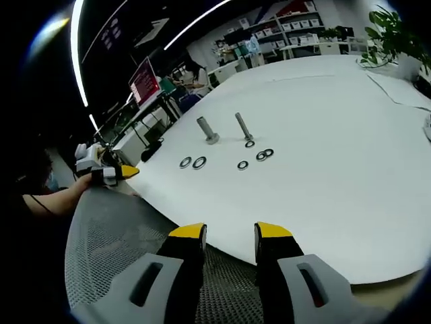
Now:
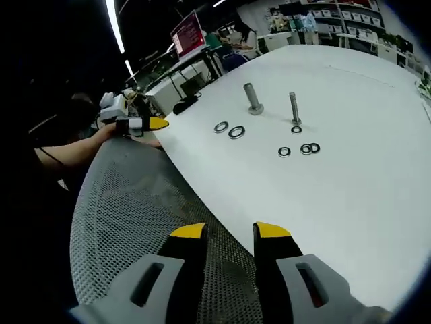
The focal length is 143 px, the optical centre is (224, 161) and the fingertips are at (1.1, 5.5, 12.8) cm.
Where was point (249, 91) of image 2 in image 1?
[202, 123]
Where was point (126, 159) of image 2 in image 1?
[107, 209]
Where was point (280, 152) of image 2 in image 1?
[239, 166]
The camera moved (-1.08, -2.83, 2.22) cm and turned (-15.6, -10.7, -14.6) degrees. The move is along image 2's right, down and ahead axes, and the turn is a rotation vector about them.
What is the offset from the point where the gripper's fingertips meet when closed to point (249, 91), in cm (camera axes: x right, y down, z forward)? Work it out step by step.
Same point in image 1: (202, 123)
Lens distortion: too large to triangulate
Estimated depth ≈ 25.6 cm
Right of the camera ≈ 5.0 cm
Down from the camera ≈ -13.9 cm
Offset = (right, down, depth) − fingertips = (5.0, -13.9, 25.6) − (1.1, 5.5, 12.8) = (3.9, -19.4, 12.8) cm
Between the fingers? no
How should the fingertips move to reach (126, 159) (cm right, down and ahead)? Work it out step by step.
Same point in image 1: (107, 209)
Lens distortion: too large to triangulate
Estimated depth ≈ 24.0 cm
Right of the camera ≈ -19.6 cm
Down from the camera ≈ -0.4 cm
Offset = (right, down, depth) − fingertips = (-19.6, -0.4, 24.0) − (1.1, 5.5, 12.8) = (-20.7, -5.9, 11.2) cm
Between the fingers? no
